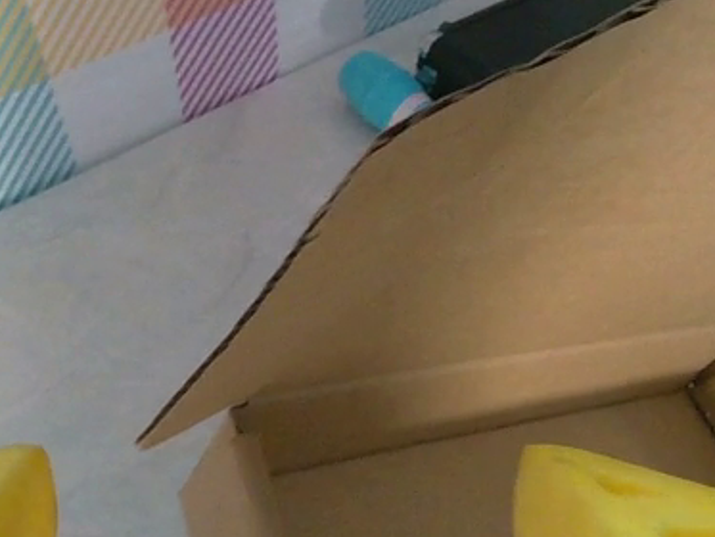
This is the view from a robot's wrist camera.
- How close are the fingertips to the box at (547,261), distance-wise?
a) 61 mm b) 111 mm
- b)
